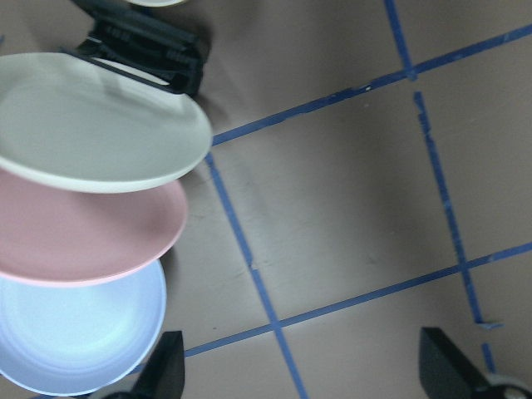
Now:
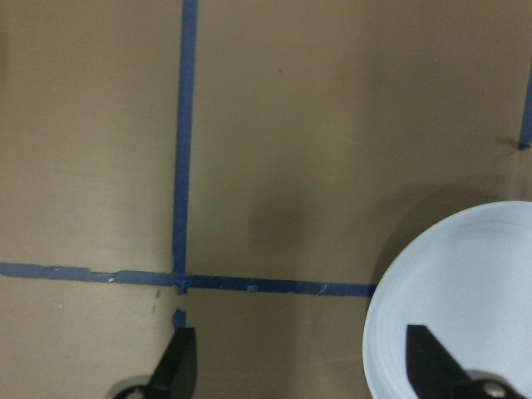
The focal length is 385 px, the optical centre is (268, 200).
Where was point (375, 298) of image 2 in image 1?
out of view
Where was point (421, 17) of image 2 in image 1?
out of view
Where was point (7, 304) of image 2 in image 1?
[310, 131]
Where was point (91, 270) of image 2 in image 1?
[354, 87]
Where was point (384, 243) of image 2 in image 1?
out of view
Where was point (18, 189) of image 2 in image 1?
[295, 54]
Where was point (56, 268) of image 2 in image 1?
[333, 95]
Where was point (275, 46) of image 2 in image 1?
out of view
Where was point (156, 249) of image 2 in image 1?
[389, 57]
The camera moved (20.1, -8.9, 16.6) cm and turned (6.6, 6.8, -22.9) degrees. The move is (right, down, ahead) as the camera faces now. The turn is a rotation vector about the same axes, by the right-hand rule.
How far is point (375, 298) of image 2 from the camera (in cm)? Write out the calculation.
Same point in image 1: out of view, so can't triangulate
Estimated depth ≈ 26.4 cm
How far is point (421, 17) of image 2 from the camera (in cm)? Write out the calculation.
Same point in image 1: out of view, so can't triangulate
Estimated depth ≈ 26.4 cm
